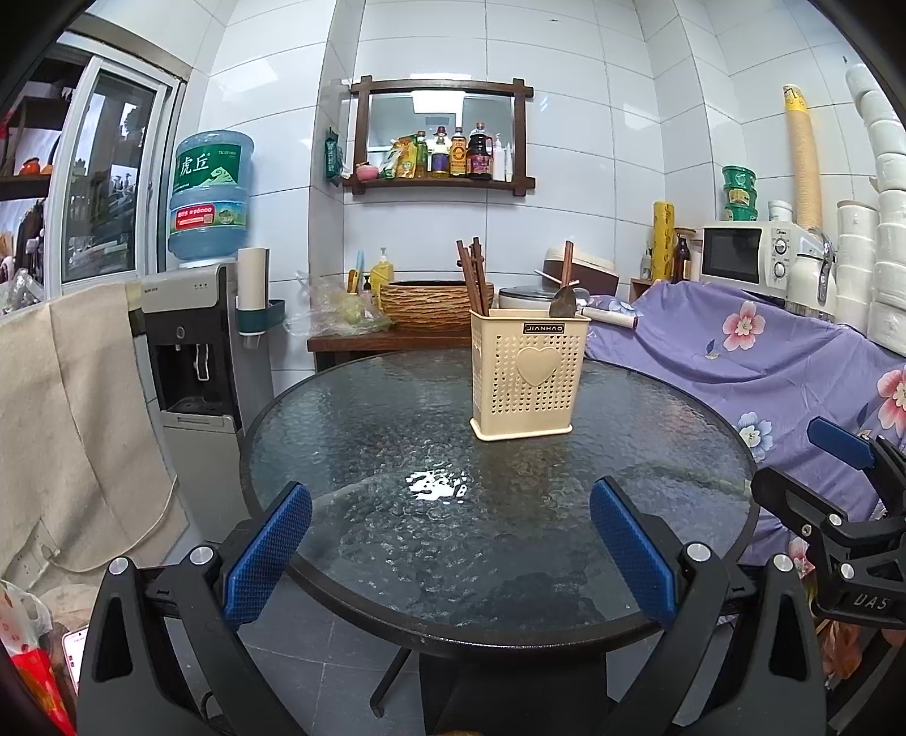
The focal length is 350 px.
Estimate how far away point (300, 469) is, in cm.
36.3
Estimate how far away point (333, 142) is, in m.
0.948
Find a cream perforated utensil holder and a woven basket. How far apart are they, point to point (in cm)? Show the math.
Cream perforated utensil holder: pixel (526, 356), depth ~ 40.4 cm
Woven basket: pixel (417, 305), depth ~ 102.0 cm
Offset in the image plane ~ 27.5 cm
Depth offset = 102.0 - 40.4 = 61.6 cm
Distance = sqrt(offset in the image plane**2 + depth offset**2) = sqrt(27.5**2 + 61.6**2) = 67.5 cm
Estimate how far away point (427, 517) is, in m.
0.302
